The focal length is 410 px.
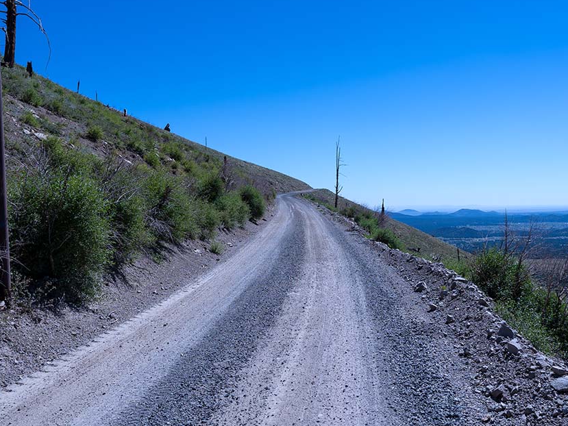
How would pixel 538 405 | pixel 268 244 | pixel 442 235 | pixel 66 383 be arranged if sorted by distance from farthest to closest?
pixel 442 235 → pixel 268 244 → pixel 66 383 → pixel 538 405

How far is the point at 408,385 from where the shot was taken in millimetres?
5312

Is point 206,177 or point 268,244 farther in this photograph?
point 206,177

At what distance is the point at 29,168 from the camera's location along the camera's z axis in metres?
10.5

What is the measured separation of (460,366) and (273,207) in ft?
114

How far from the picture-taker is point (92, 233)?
8.58m

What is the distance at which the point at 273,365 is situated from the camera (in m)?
6.16

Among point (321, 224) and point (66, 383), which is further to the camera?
point (321, 224)

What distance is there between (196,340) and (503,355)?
5079 mm

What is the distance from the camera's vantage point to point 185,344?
7.09m

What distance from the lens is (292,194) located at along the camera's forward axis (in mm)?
67714

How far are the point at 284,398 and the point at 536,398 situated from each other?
122 inches

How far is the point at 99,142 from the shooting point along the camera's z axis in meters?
20.7

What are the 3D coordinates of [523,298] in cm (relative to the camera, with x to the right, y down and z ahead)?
(675, 243, 1066)

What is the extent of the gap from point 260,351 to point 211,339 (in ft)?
3.46

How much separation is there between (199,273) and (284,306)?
14.2ft

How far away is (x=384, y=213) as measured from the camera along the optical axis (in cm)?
3479

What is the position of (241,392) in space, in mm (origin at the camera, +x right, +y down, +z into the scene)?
(-525, 2324, 5290)

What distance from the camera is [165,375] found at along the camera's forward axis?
5.86m

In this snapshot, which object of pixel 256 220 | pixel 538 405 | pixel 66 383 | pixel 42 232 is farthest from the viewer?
pixel 256 220

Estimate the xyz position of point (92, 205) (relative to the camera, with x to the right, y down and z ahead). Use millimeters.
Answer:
(-3766, -145, 8639)

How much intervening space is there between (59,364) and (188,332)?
2075 millimetres

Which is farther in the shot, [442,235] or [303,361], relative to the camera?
[442,235]
